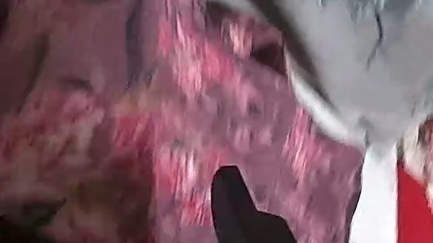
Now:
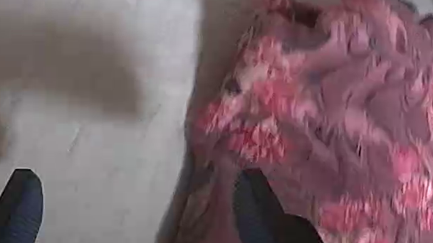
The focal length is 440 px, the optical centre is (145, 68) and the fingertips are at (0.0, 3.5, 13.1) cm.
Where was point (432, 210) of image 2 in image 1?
[201, 199]
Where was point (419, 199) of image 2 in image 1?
[173, 184]
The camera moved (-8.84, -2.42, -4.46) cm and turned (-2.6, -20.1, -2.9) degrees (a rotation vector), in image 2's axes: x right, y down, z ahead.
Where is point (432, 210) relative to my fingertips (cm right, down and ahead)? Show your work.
In image 1: (201, 199)
Lens distortion: too large to triangulate
Depth ≈ 21.6 cm
Right of the camera ≈ 17.5 cm
Down from the camera ≈ 8.7 cm
From the fingertips = (right, down, depth) - fingertips = (17.5, 8.7, 21.6) - (0.0, 3.5, 13.1) = (17.5, 5.2, 8.5) cm
Between the fingers? no
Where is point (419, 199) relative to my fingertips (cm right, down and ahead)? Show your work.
In image 1: (173, 184)
Lens distortion: too large to triangulate
Depth ≈ 20.9 cm
Right of the camera ≈ 15.7 cm
Down from the camera ≈ 7.6 cm
From the fingertips = (right, down, depth) - fingertips = (15.7, 7.6, 20.9) - (0.0, 3.5, 13.1) = (15.7, 4.1, 7.8) cm
Between the fingers? no
